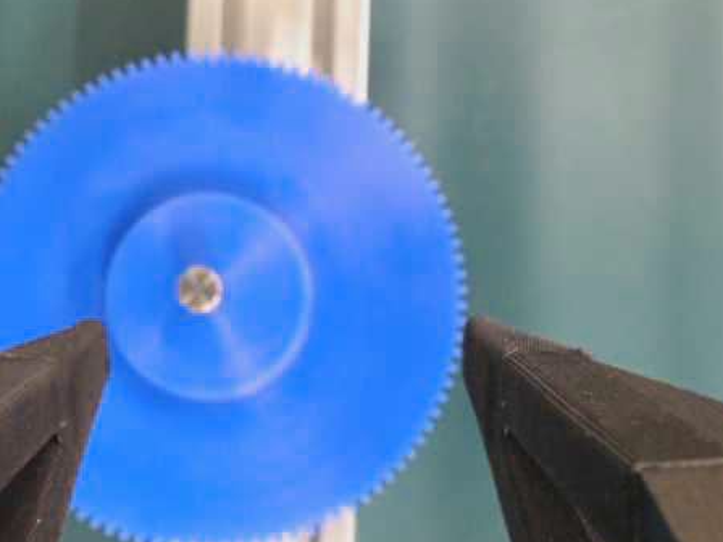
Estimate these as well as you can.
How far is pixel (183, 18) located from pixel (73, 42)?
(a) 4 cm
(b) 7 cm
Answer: a
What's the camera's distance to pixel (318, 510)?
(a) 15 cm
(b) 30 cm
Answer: b
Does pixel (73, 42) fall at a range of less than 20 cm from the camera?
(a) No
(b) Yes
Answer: a
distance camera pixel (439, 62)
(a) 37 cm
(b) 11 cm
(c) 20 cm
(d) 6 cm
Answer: a
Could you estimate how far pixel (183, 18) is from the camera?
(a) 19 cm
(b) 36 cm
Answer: b
